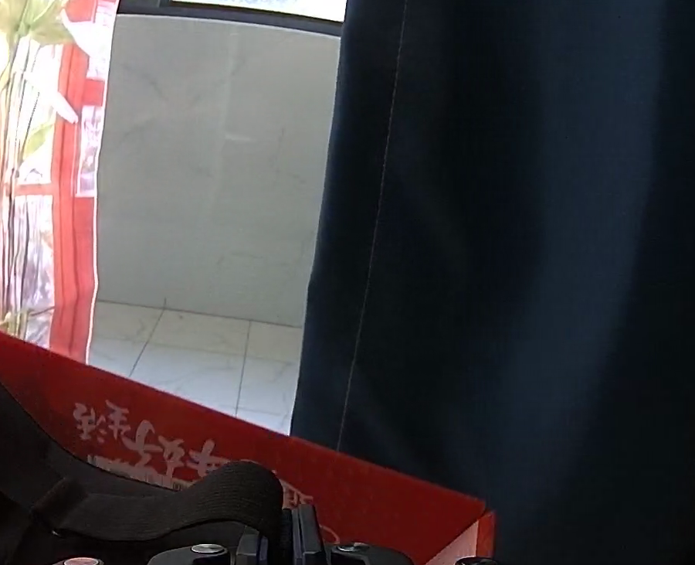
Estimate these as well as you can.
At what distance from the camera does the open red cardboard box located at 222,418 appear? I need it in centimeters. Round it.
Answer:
25 cm
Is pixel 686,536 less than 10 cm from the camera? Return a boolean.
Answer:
false
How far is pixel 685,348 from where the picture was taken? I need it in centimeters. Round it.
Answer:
25 cm
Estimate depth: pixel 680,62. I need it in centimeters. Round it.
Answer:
21 cm
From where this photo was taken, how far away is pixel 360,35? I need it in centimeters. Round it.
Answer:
28 cm
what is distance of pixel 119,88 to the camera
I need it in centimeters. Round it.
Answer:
174 cm
